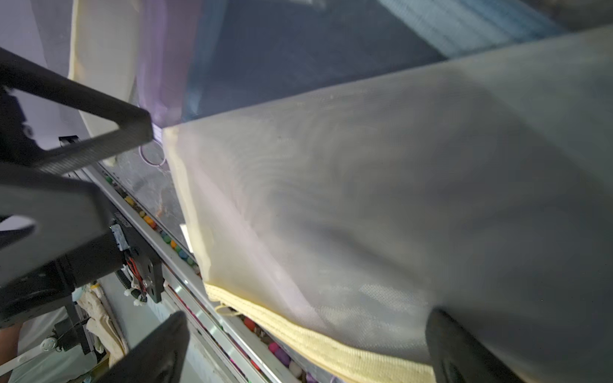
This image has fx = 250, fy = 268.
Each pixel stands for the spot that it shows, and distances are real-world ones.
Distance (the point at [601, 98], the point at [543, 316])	2 in
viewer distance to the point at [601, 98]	2 in
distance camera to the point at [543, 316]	3 in
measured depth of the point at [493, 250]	3 in
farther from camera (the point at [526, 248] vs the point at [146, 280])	the point at [146, 280]
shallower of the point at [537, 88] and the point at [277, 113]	the point at [537, 88]
